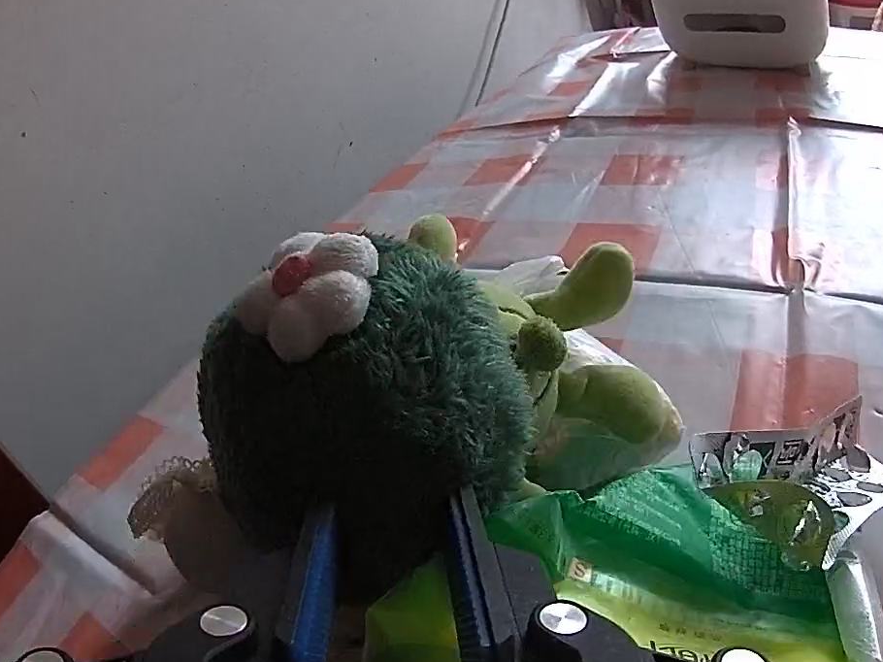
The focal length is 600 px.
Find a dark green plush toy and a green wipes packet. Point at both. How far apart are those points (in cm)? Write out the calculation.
Dark green plush toy: at (366, 406), depth: about 11.4 cm
Green wipes packet: at (675, 581), depth: about 11.8 cm
Offset in the image plane: about 8.1 cm
Depth offset = 11.8 - 11.4 = 0.4 cm
Straight-line distance = sqrt(offset in the image plane^2 + depth offset^2) = sqrt(8.1^2 + 0.4^2) = 8.1 cm
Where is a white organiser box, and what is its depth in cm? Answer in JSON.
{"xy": [734, 9], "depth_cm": 44.5}
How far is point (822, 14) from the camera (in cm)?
40.6
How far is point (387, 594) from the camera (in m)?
0.113
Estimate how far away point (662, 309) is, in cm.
26.8
